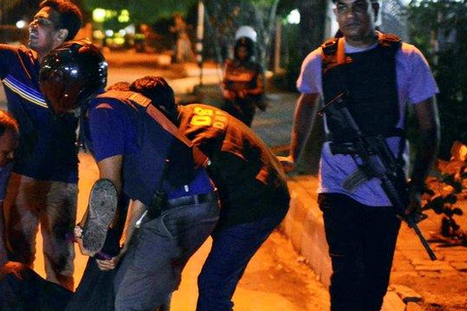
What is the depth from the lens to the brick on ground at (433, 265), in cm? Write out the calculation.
Edge pixels: (413, 266), (452, 267)
Physical size across the line of sight ≈ 26.6 cm
Size in pixels = sqrt((452 - 413)^2 + (267 - 266)^2) = 39 px
Focal length ≈ 1120 px
Depth = focal length * physical size / size in pixels = 1120 * 26.6 / 39 = 763.9 cm
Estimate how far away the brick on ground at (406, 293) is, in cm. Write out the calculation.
Edge pixels: (390, 286), (422, 301)
Physical size across the line of sight ≈ 21.3 cm
Size in pixels = sqrt((422 - 390)^2 + (301 - 286)^2) = 35 px
Depth = focal length * physical size / size in pixels = 1120 * 21.3 / 35 = 681.6 cm
